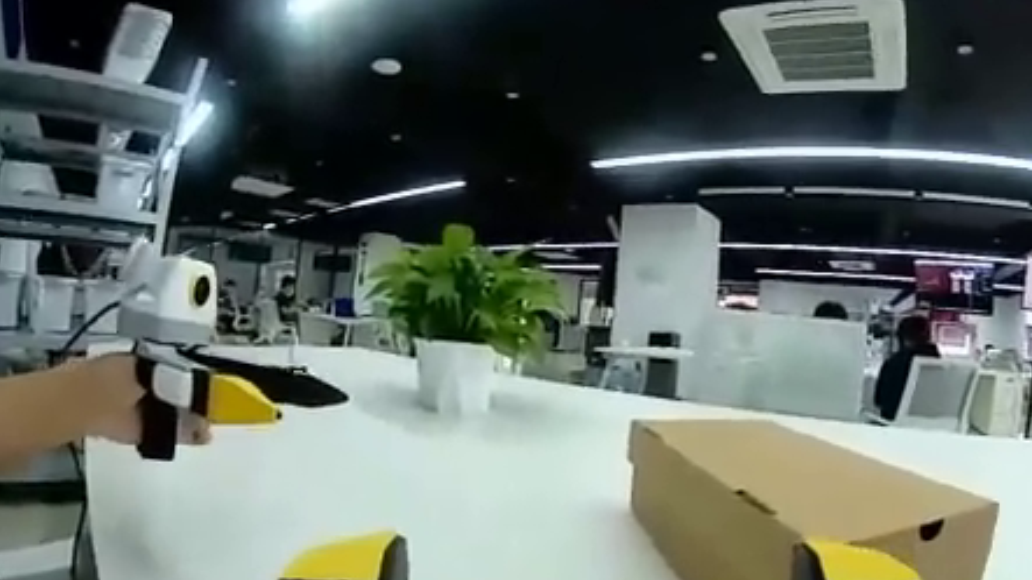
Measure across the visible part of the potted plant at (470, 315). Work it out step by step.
Actual span ≈ 27.1 cm
Edge pixels: (415, 348), (543, 272)
Span in the image = √((543 - 415)² + (348 - 272)²) = 149 px
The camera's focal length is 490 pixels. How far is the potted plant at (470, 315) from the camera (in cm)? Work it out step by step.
Distance from the camera = focal length × actual span / span in the image = 490 × 27.1 / 149 = 89.1 cm
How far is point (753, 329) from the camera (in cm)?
122.7
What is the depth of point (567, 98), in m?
3.34
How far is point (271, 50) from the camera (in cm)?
246.2
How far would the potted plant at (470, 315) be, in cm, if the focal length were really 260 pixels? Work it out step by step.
Distance from the camera = focal length × actual span / span in the image = 260 × 27.1 / 149 = 47.3 cm
